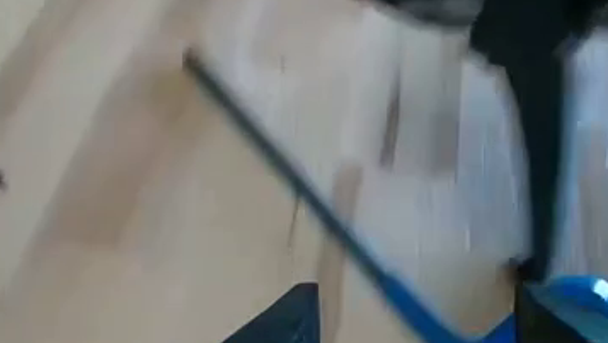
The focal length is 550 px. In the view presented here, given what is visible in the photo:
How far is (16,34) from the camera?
24.2cm

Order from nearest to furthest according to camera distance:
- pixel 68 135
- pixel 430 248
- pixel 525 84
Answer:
pixel 525 84, pixel 430 248, pixel 68 135

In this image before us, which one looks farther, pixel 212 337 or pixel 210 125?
pixel 210 125

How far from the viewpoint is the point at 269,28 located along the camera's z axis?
0.24 m

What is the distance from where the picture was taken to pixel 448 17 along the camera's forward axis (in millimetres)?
157

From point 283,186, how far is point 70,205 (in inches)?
2.77

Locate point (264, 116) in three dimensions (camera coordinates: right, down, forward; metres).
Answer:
(-0.014, -0.020, 0.214)

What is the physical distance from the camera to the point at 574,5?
0.14m

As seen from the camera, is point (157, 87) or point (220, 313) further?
point (157, 87)

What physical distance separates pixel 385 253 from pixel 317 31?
0.355ft

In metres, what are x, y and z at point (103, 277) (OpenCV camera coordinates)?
(-0.062, 0.033, 0.177)

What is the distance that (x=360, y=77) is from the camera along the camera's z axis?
22.5 cm

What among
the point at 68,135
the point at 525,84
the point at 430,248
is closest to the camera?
the point at 525,84

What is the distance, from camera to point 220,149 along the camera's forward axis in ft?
0.67

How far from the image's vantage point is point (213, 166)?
0.20 meters

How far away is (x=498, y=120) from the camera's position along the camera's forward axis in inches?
8.27

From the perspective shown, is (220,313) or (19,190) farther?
(19,190)

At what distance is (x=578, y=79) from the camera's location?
0.727 ft

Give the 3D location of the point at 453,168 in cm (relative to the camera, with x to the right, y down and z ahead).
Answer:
(5.5, -0.1, 19.7)

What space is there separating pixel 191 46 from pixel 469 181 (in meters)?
0.12

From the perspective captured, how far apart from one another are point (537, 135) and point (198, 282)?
0.366 ft

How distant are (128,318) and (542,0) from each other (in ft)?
0.49

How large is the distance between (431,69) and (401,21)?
3.1 centimetres
